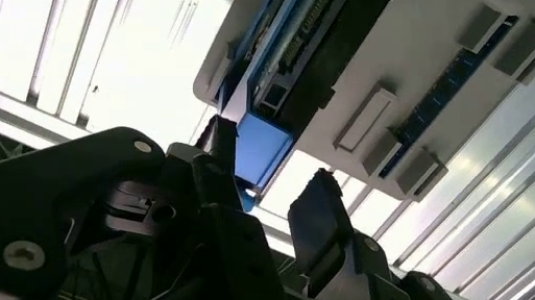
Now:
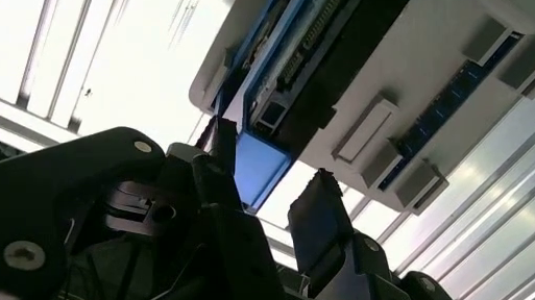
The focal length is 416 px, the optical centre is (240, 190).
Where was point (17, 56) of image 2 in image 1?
[26, 55]
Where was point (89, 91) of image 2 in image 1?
[96, 88]
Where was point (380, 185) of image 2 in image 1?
[380, 174]
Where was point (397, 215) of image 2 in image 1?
[399, 203]
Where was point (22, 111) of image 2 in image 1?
[32, 109]
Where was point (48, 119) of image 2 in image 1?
[57, 115]
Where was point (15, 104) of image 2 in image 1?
[25, 102]
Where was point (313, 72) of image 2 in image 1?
[312, 54]
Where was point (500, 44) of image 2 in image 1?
[493, 31]
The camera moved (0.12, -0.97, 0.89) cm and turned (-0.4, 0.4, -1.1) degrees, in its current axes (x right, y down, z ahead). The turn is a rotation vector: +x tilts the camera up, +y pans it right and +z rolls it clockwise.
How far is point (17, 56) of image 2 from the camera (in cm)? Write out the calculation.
In image 1: (26, 55)
Lens distortion: small
Without the rotation = (26, 55) rotated by (0.4, -0.4, 1.1) degrees = (24, 47)
Shift in y = 47 − 56 = -9 px, too small to triangulate
Depth ≈ 29.4 cm
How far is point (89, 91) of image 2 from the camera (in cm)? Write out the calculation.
In image 1: (96, 88)
Lens distortion: small
Without the rotation = (96, 88) rotated by (0.4, -0.4, 1.1) degrees = (95, 82)
Shift in y = 82 − 91 = -9 px, too small to triangulate
Depth ≈ 30.8 cm
